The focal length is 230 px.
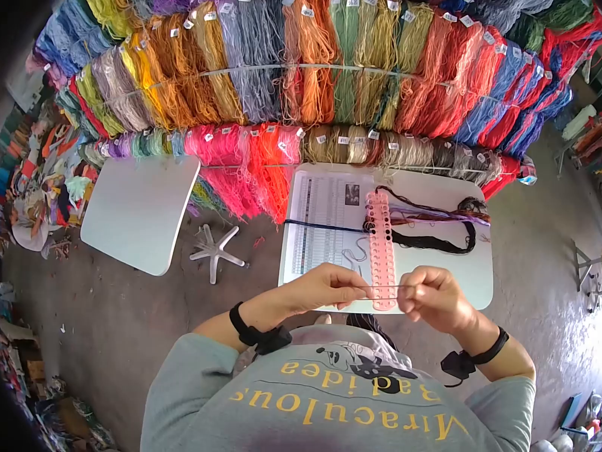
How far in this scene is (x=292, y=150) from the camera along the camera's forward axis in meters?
0.591

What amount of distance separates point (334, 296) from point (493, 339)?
261mm

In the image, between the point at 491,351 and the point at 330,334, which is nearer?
the point at 491,351

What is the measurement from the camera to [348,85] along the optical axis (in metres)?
0.439

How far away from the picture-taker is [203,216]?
1510 millimetres

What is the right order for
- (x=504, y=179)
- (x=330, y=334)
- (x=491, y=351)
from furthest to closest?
(x=504, y=179), (x=330, y=334), (x=491, y=351)

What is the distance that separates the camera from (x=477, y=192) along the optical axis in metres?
0.562

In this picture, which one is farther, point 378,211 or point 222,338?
point 378,211

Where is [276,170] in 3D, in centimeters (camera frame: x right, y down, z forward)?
(-7.6, -16.7, 68.6)

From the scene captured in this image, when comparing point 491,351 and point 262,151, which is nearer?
point 491,351

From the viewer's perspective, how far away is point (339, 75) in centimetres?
41.9

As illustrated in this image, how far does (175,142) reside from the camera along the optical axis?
24.30 inches

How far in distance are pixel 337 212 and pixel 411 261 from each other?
0.738 feet

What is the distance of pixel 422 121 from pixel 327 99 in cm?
23.9

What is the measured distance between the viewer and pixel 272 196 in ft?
2.685

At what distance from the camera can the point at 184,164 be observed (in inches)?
24.82

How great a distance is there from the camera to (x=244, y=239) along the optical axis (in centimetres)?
147.6

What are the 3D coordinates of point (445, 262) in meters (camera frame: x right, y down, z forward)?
(0.368, 0.095, 0.506)

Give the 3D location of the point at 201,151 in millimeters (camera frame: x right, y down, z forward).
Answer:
(-300, -222, 623)

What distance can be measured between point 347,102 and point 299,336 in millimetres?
551

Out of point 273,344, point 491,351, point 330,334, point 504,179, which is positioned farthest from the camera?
point 504,179

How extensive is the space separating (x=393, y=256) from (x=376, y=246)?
0.050 metres

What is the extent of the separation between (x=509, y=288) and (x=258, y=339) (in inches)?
86.13
